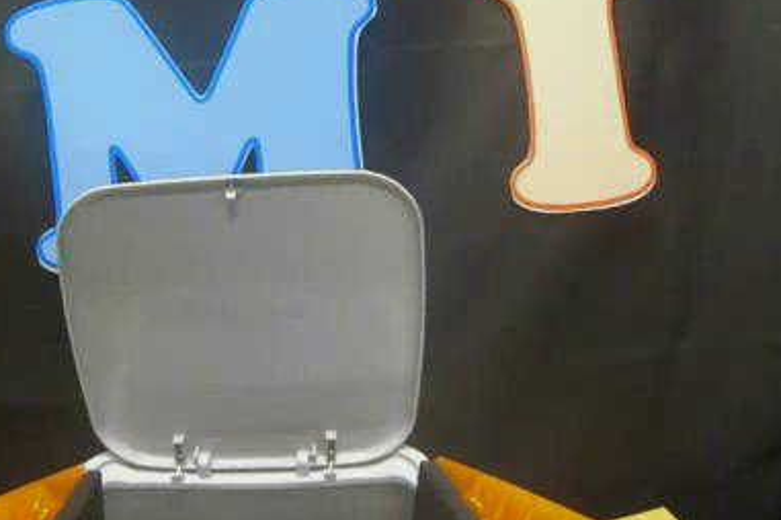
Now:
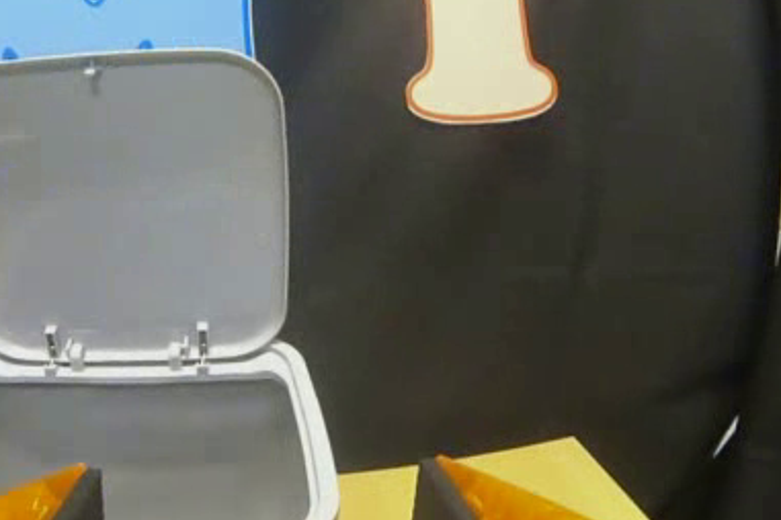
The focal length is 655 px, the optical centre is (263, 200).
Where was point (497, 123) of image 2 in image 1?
[599, 210]
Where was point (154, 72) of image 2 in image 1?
[292, 194]
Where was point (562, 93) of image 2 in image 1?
[661, 174]
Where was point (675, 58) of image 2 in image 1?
[766, 129]
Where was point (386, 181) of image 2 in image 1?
[491, 270]
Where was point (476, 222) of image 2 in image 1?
[579, 305]
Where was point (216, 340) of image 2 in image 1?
[343, 448]
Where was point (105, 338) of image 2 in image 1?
[233, 446]
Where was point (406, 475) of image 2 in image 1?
out of view
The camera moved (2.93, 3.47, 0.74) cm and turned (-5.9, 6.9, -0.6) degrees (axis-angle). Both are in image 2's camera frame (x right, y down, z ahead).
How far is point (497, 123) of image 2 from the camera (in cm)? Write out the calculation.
Same point in image 1: (599, 210)
Lens distortion: too large to triangulate
Depth ≈ 62.9 cm
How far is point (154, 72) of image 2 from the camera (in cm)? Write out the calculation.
Same point in image 1: (292, 194)
Lens distortion: too large to triangulate
Depth ≈ 32.1 cm
